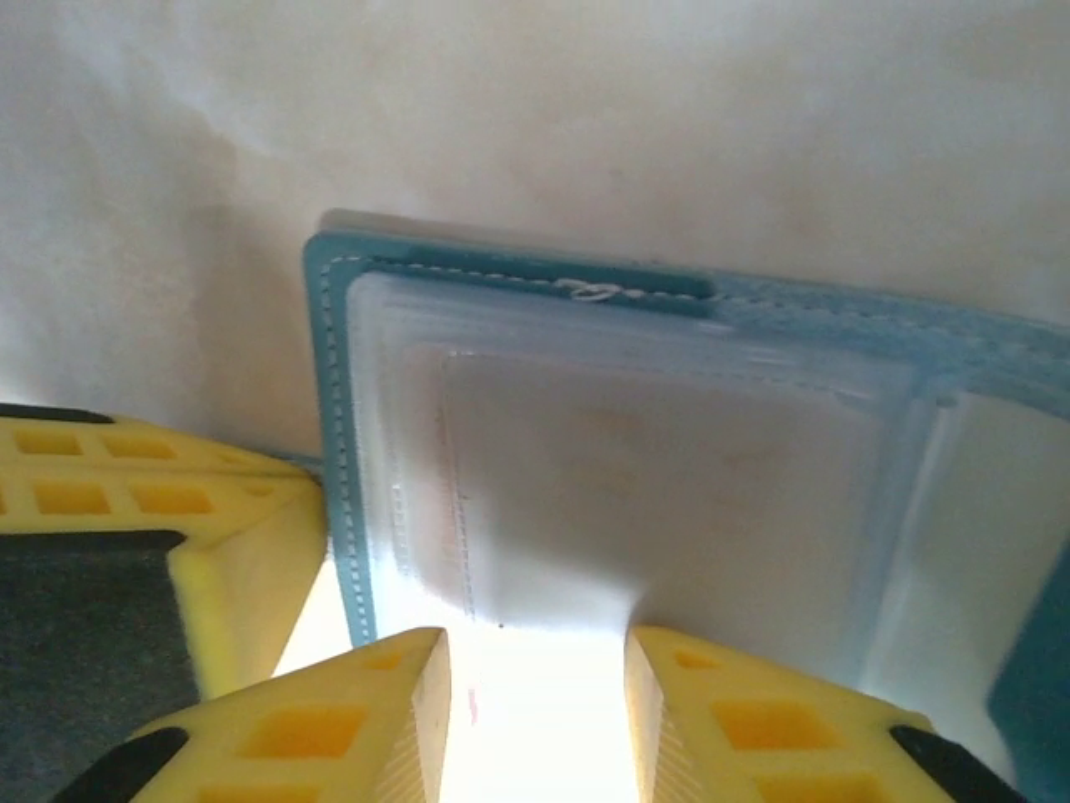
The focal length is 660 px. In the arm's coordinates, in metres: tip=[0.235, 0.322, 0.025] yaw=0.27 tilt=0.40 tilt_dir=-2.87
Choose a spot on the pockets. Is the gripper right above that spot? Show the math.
Pockets: at (669, 470)
Where the gripper would land: (567, 605)
Offset right in the picture ≈ 0.013 m
Offset up in the picture ≈ 0.027 m
Picture right, in the arm's axes = (cos(yaw), sin(yaw)) = (cos(0.27), sin(0.27)) = (0.964, 0.267)
Picture up, in the arm's axes = (-sin(yaw), cos(yaw)) = (-0.267, 0.964)
Move = offset right · picture right + offset up · picture up = 0.013 · (0.964, 0.267) + 0.027 · (-0.267, 0.964) = (0.005, 0.029) m
Target = tip + move = (0.235, 0.322) + (0.005, 0.029) = (0.240, 0.351) m
Length of the move = √(0.005² + 0.029²) = 0.029 m
Lined up (within 0.02 m)? 0.029 ≥ 0.02, so no
